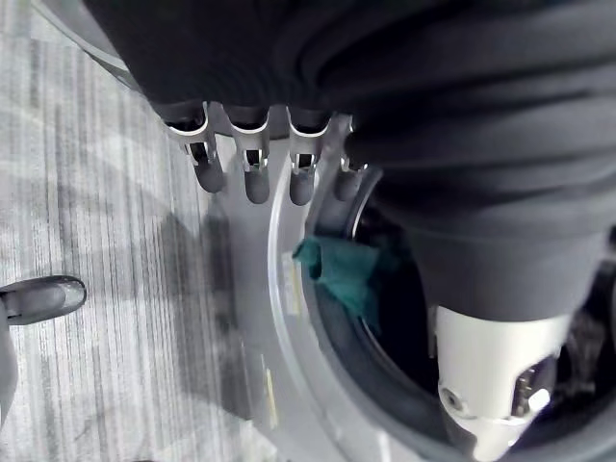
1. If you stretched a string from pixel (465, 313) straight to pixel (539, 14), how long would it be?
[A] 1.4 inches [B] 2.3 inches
[B] 2.3 inches
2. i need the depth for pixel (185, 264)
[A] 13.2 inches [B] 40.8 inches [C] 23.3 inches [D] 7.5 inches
[C] 23.3 inches
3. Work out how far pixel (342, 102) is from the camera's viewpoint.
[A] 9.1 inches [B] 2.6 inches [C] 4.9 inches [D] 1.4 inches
[B] 2.6 inches
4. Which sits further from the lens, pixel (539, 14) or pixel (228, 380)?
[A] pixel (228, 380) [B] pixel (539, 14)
[A] pixel (228, 380)
